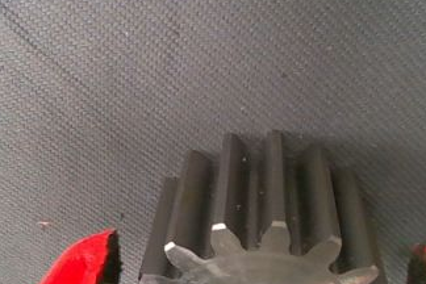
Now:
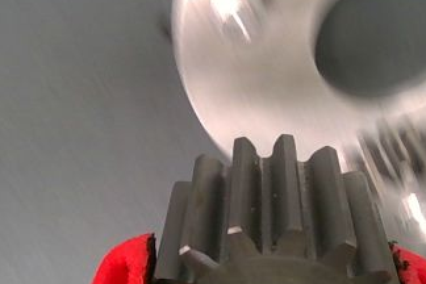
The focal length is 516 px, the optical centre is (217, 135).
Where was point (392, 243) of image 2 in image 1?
on the gripper
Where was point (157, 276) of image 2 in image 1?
on the gripper
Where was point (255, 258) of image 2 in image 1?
moved
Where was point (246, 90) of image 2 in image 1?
out of view
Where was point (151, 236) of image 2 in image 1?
on the gripper
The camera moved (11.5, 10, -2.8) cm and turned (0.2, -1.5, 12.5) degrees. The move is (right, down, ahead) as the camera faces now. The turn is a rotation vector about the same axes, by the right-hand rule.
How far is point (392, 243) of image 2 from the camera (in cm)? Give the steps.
In image 1: it moves with the camera, so can't triangulate
Depth ≈ 9.0 cm
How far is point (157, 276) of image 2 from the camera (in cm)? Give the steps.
In image 1: it moves with the camera, so can't triangulate
Depth ≈ 8.1 cm
